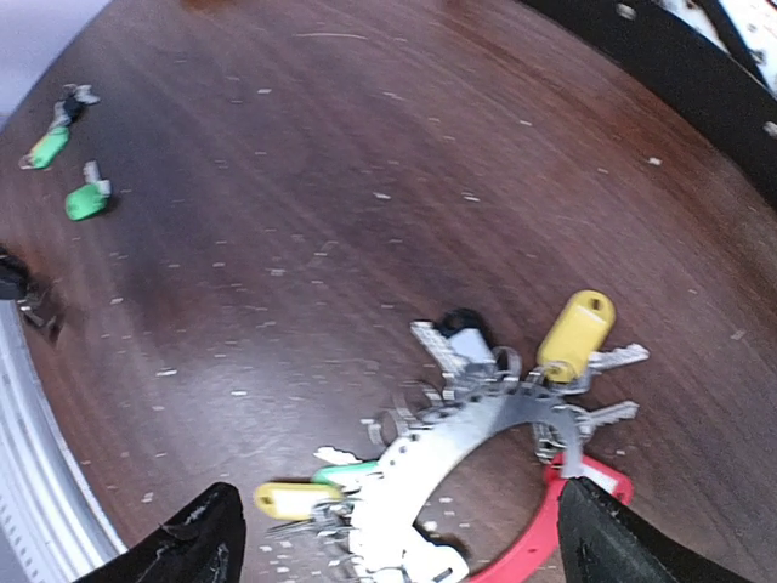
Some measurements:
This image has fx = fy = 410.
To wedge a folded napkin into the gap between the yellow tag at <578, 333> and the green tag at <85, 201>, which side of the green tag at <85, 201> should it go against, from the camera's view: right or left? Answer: Right.
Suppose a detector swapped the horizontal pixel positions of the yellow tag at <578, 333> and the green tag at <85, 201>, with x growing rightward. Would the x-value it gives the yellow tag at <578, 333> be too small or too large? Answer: Too small.
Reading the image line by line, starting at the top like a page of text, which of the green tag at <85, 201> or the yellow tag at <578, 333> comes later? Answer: The yellow tag.
